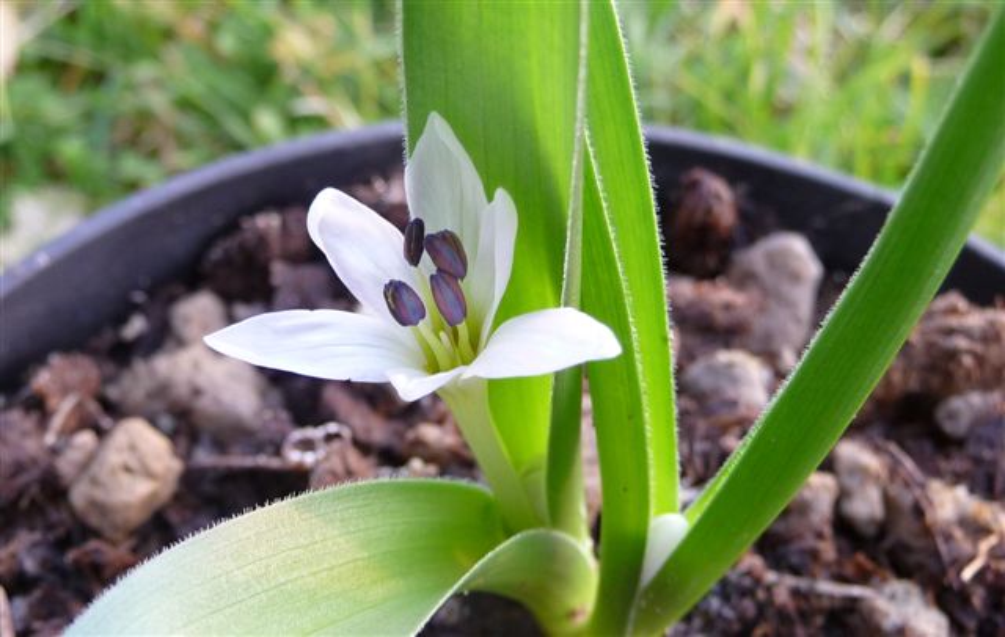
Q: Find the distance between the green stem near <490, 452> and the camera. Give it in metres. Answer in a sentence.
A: Looking through the camera, the green stem near <490, 452> is about 0.162 metres away.
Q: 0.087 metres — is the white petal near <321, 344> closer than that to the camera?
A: Nope
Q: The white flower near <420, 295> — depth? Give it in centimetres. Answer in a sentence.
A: Looking through the camera, the white flower near <420, 295> is about 15.4 centimetres away.
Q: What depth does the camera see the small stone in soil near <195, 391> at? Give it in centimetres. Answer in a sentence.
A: In this image, the depth of the small stone in soil near <195, 391> is roughly 21.8 centimetres.
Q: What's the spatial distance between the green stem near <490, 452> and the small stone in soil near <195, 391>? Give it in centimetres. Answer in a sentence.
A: The direct distance between the green stem near <490, 452> and the small stone in soil near <195, 391> works out to 6.7 centimetres.
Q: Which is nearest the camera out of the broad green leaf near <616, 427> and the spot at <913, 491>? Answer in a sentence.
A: Looking at the broad green leaf near <616, 427> and the spot at <913, 491>, what sits nearer the lens is the broad green leaf near <616, 427>.
